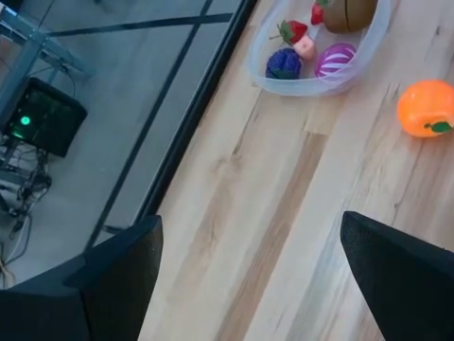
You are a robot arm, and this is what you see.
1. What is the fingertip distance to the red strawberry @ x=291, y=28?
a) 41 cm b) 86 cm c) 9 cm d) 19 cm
a)
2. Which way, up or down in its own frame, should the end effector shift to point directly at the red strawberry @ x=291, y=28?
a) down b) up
b)
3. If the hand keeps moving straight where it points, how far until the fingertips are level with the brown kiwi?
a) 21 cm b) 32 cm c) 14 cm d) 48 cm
b)
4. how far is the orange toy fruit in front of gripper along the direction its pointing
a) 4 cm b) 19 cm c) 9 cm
b)
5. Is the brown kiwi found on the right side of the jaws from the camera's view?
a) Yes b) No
a)
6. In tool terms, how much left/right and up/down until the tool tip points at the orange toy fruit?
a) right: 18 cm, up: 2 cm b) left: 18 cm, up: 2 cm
a)
